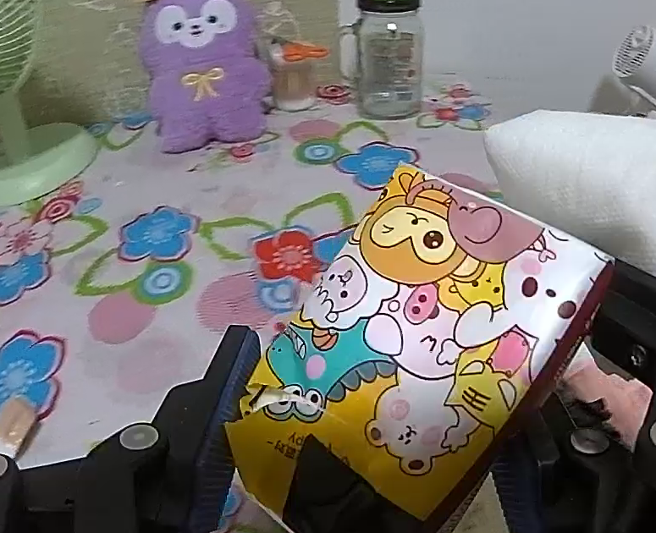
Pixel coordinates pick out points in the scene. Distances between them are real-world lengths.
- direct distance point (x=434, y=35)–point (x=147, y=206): 0.46 m
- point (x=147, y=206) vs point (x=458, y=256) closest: point (x=458, y=256)
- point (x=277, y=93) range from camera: 0.60 m
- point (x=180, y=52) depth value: 0.51 m
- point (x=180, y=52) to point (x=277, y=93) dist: 0.14 m
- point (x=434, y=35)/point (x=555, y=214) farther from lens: point (x=434, y=35)
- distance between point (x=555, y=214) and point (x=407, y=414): 0.06 m
